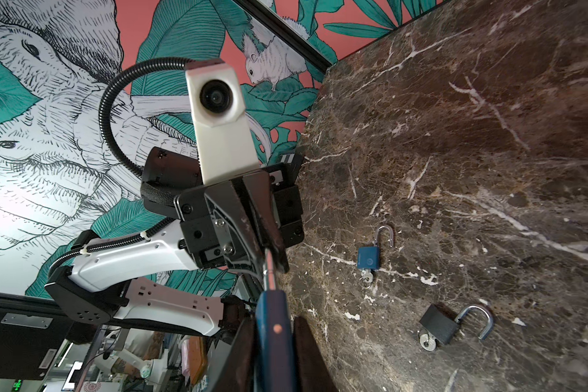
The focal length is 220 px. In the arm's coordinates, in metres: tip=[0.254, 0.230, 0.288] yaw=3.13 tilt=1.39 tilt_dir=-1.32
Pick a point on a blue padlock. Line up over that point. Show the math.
Blue padlock: at (271, 326)
Going straight down, the gripper lands at: (511, 384)
Offset right in the image ≈ 0.016 m, ignoring height (the point only appears left of the landing spot because of the viewpoint)
Offset up in the image ≈ -0.005 m, ignoring height (the point only appears above the landing spot because of the viewpoint)
Image right, in the arm's axes = (cos(yaw), sin(yaw)) = (cos(3.13), sin(3.13)) = (-1.000, 0.012)
Image up, in the arm's axes = (-sin(yaw), cos(yaw)) = (-0.012, -1.000)
Move = offset right * image right + offset up * image up = 0.016 * (-1.000, 0.012) + (-0.005) * (-0.012, -1.000) = (-0.016, 0.005) m
New position = tip + move = (0.254, 0.230) + (-0.016, 0.005) = (0.238, 0.235) m
Length of the move = sqrt((-0.016)^2 + 0.005^2) = 0.017 m
Lined up before the move (within 0.02 m)? 0.017 < 0.02, so yes
